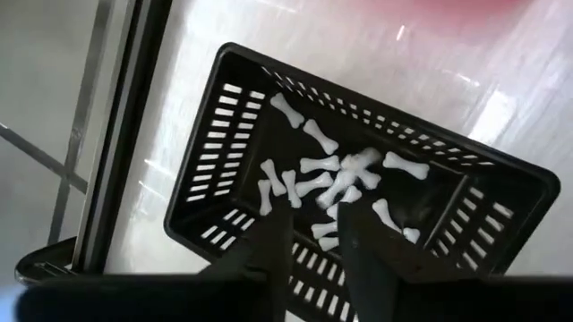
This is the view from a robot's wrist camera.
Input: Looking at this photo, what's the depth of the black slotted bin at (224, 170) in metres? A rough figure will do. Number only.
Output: 0.18
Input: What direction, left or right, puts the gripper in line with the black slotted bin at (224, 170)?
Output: left
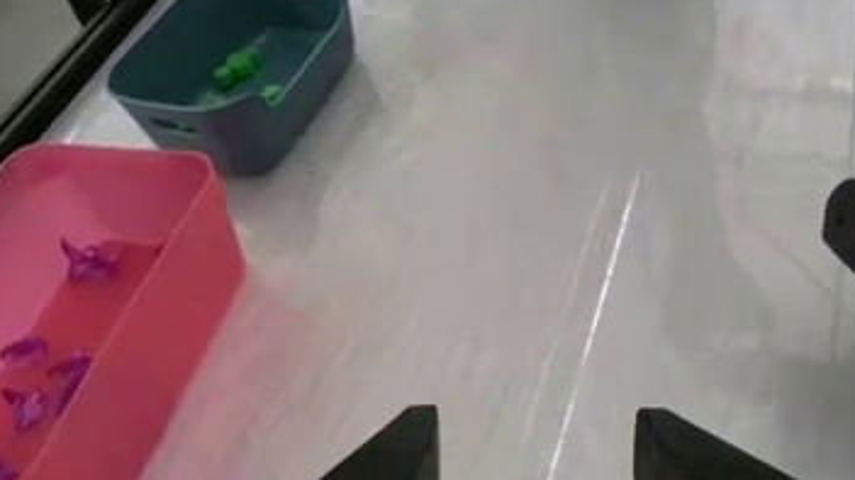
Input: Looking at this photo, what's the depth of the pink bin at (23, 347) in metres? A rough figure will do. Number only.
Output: 0.40
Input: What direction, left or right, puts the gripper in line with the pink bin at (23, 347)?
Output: left
